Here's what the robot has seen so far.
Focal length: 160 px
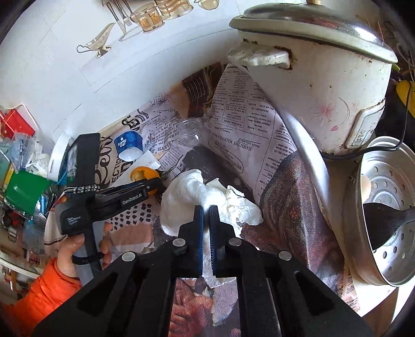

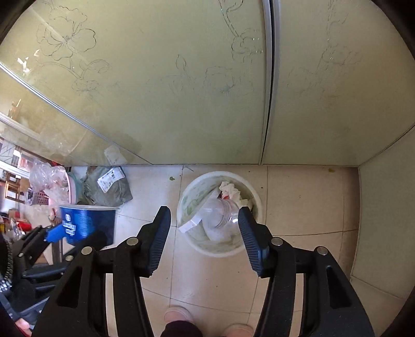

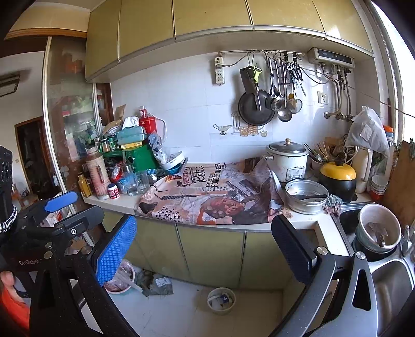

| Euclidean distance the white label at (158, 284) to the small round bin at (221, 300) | 51.0 cm |
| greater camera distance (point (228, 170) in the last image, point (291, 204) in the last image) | point (228, 170) in the last image |
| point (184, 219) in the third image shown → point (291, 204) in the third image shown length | 48.7 cm |
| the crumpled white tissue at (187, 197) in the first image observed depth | 14.9 cm |
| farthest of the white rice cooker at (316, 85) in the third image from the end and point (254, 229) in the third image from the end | point (254, 229) in the third image from the end |
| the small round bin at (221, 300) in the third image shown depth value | 79.0 cm |
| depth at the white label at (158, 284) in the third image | 98.9 cm |
